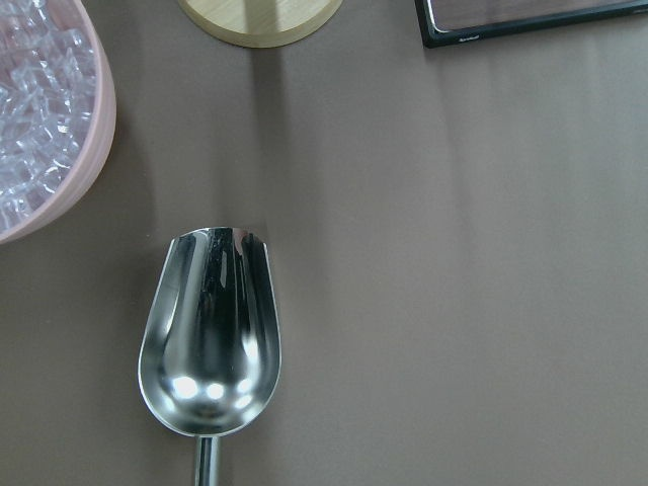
the spot at x=186, y=213-the pink ice bowl @ x=41, y=122 closer to camera = pink ice bowl @ x=41, y=122
the spot at x=400, y=41 distance from the spot at x=299, y=302 (cm) = 22.3
steel scoop (x, y) = x=208, y=335
